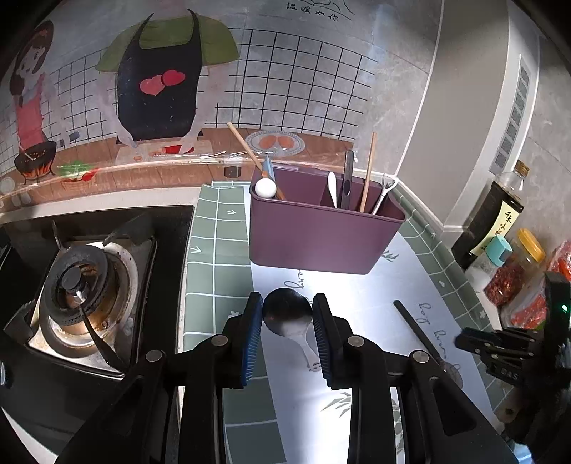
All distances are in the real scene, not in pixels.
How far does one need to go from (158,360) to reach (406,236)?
17.71 inches

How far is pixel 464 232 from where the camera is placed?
0.366 meters

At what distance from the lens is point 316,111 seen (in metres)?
0.360

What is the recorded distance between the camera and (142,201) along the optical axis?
0.343m

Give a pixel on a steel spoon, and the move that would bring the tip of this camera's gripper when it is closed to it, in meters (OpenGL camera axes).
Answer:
[287, 314], offset (0.001, -0.008, 0.008)

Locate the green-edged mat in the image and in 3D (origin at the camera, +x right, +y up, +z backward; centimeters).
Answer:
(214, 250), at (-9.7, -1.2, -28.8)

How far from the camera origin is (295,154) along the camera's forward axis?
1.370 ft

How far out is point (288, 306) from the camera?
124 millimetres

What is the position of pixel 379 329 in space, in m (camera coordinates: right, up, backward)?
(0.116, -0.111, -0.242)

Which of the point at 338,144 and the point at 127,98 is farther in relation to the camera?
the point at 338,144

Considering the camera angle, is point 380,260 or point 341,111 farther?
point 341,111

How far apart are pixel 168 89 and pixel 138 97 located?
0.200 feet

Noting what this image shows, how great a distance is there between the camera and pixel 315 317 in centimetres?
11.5

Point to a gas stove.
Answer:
(82, 296)

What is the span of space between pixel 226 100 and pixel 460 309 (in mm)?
545

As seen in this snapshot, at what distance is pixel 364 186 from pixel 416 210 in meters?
0.216

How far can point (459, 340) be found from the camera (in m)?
0.182

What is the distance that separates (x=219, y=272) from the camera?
0.867 ft

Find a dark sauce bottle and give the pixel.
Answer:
(489, 221)

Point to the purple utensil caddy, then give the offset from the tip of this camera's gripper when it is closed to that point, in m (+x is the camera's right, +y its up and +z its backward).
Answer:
(321, 236), offset (0.041, 0.041, -0.121)

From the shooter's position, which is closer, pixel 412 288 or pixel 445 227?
pixel 412 288

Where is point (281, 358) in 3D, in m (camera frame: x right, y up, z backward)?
(-0.005, -0.120, -0.201)
